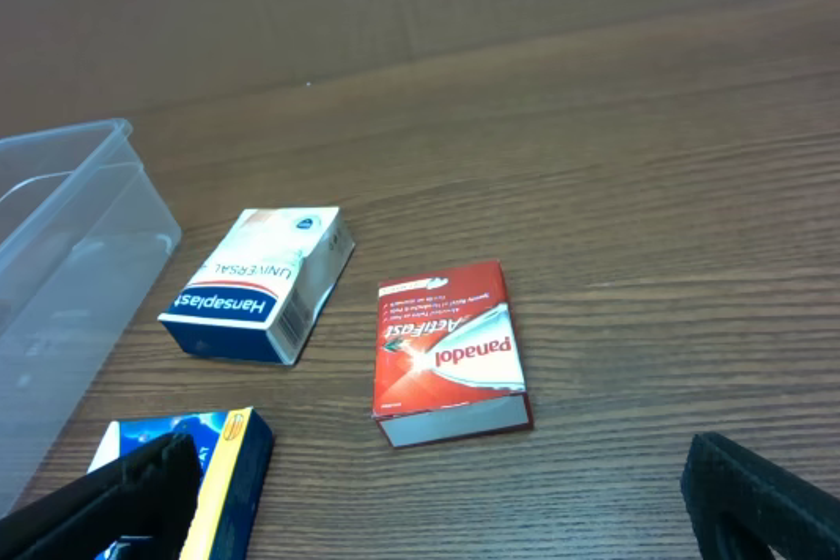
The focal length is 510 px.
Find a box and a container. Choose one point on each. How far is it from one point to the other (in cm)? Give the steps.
Box: pixel (450, 386), depth ≈ 23.2 cm
Container: pixel (58, 230), depth ≈ 29.9 cm
Gap in the image plane ≈ 24.2 cm
Depth gap = 29.9 - 23.2 = 6.7 cm
Total distance = sqrt(gap in the image plane^2 + depth gap^2) = sqrt(24.2^2 + 6.7^2) = 25.1 cm
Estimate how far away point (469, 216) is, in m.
0.37
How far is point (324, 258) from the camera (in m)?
0.33
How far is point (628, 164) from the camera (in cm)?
37.1
